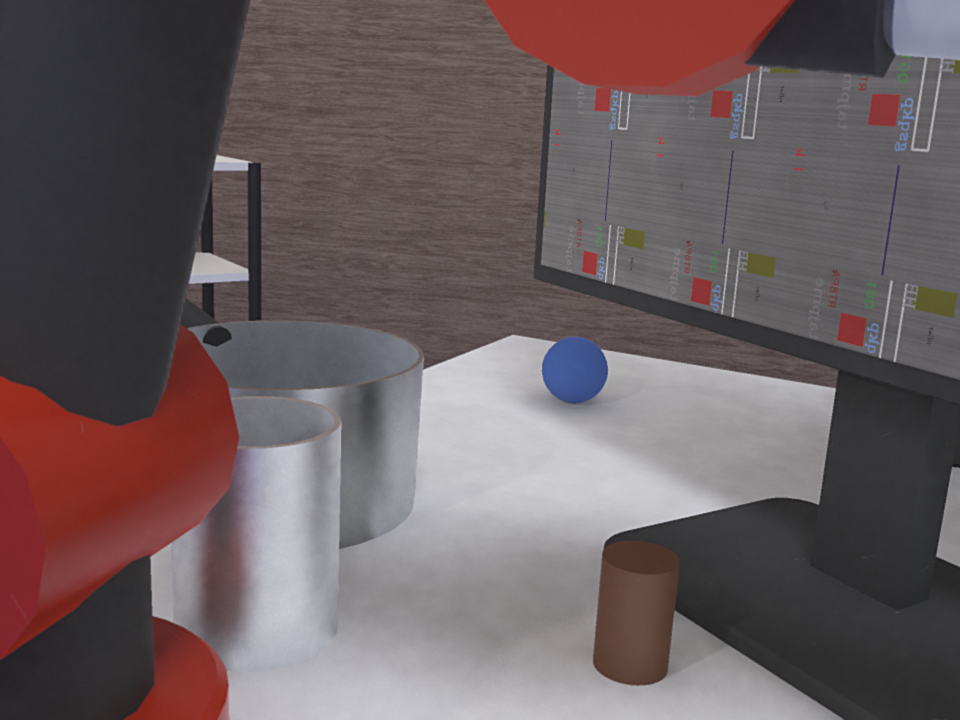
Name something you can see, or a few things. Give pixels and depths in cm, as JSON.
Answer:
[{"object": "mug", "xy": [268, 541], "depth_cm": 42.1}]

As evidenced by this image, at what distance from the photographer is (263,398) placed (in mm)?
478

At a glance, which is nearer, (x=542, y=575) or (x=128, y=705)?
(x=128, y=705)

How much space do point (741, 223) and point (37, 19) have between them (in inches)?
15.46

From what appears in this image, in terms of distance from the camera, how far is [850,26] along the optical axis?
0.256 meters

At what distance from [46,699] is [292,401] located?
0.189m

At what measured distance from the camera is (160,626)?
400mm

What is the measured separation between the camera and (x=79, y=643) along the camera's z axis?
0.320 meters

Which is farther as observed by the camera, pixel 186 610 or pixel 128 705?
pixel 186 610

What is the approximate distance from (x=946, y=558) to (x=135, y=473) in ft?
1.568

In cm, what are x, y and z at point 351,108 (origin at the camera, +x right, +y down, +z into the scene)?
(-36.8, -72.1, 286.2)

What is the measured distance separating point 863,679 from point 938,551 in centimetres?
19.5

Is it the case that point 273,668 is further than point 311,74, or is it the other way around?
point 311,74

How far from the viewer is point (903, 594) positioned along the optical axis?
49.8 centimetres

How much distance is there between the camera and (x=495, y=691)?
16.91 inches

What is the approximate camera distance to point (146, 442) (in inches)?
12.51

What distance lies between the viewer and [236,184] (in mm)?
2979

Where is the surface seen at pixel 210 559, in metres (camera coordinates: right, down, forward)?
(-0.114, 0.084, 0.423)
